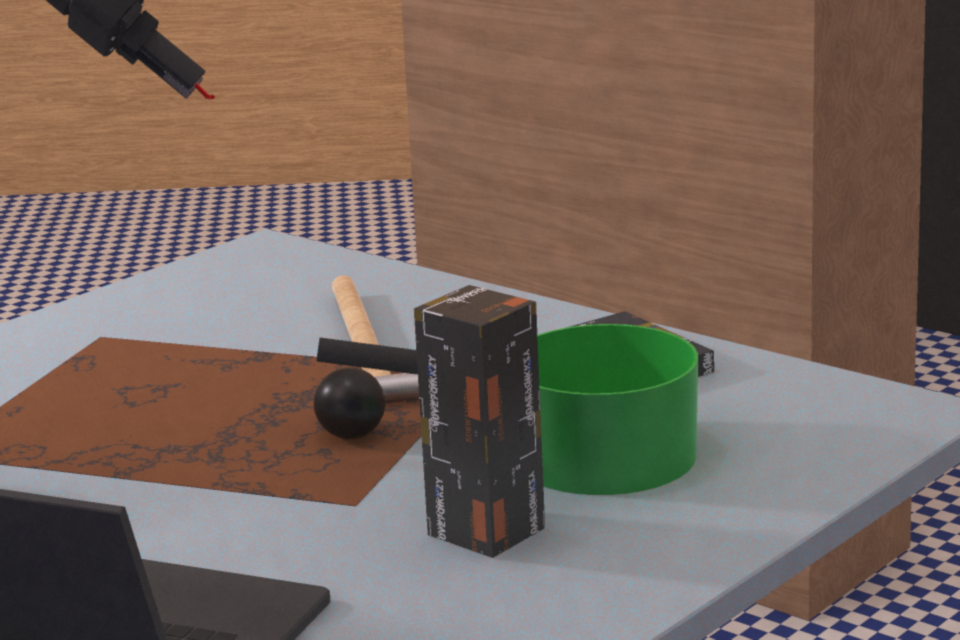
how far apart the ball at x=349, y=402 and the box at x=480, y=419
0.3 metres.
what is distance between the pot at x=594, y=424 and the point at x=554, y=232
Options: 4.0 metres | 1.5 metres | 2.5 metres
1.5 metres
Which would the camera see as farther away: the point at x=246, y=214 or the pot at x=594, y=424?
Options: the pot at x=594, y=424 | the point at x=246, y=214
the point at x=246, y=214
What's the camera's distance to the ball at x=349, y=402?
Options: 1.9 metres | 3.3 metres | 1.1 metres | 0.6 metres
1.9 metres
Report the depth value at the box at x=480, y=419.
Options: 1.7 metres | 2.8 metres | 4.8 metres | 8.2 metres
1.7 metres
